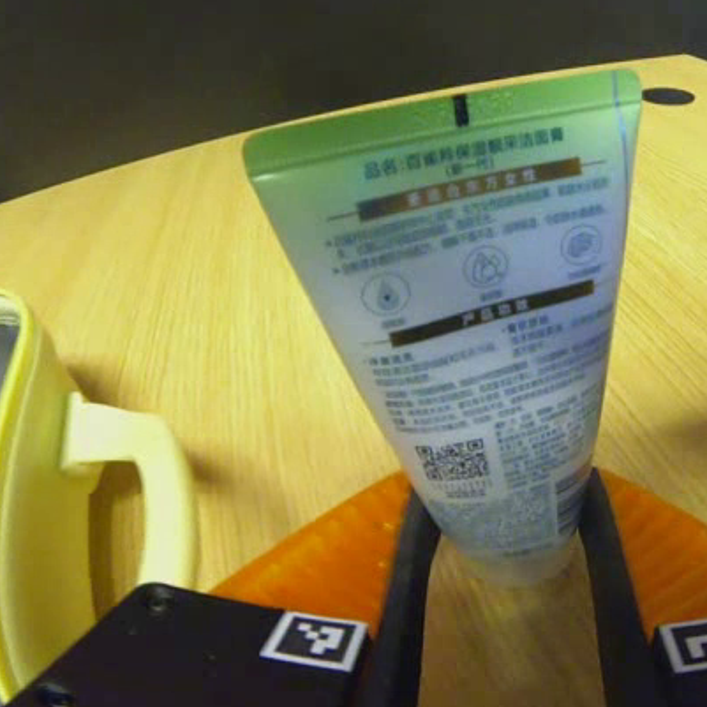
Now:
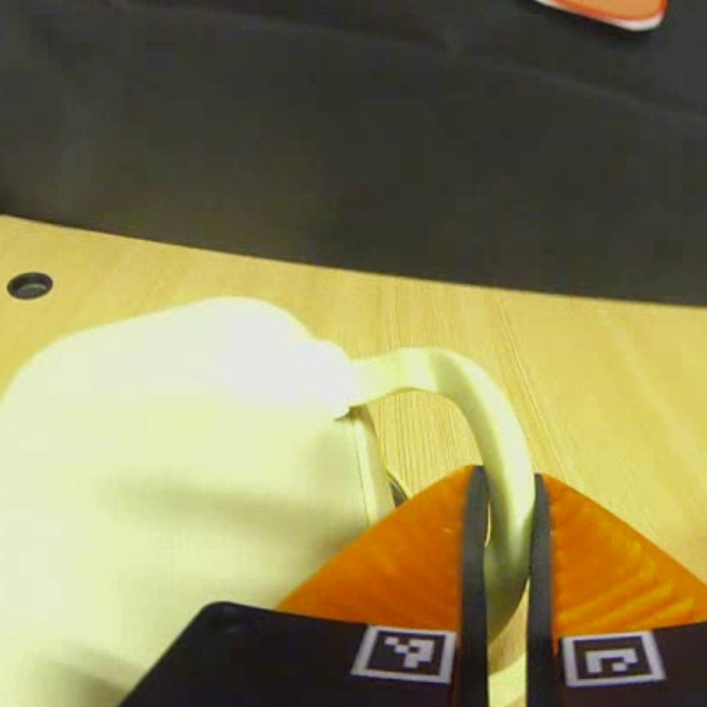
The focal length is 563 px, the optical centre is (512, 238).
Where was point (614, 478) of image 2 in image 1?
hidden
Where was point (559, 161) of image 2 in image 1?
out of view
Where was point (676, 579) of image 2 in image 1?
on the gripper
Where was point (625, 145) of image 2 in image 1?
out of view
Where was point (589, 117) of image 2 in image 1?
out of view
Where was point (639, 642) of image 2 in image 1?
on the gripper
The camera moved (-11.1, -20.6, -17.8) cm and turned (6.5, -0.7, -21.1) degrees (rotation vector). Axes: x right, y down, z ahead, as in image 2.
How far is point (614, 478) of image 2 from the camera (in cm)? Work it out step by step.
In image 1: hidden, so can't triangulate
Depth by eye ~ 48.5 cm
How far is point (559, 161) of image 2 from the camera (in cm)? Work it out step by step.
In image 1: out of view, so can't triangulate
Depth by eye ~ 61.8 cm
